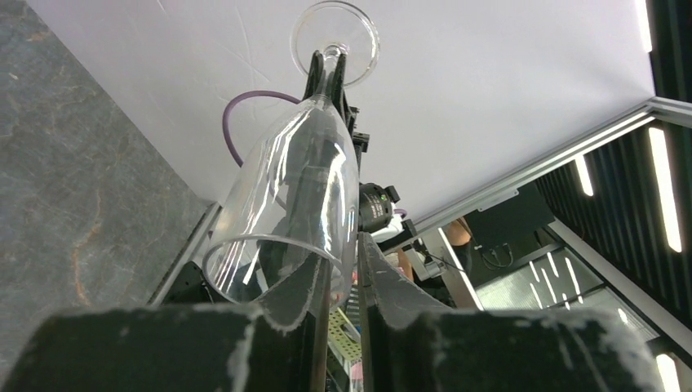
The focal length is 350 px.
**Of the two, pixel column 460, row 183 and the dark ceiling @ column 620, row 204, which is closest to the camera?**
Pixel column 460, row 183.

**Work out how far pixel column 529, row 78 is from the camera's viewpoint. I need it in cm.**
Roughly 69.9 centimetres.

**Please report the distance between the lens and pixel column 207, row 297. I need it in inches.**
Roughly 19.9 inches.

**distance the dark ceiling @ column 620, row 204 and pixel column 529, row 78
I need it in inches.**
Roughly 126.9 inches.

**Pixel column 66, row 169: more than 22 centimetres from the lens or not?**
Yes.

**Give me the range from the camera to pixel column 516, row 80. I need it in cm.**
Roughly 70.0 centimetres.

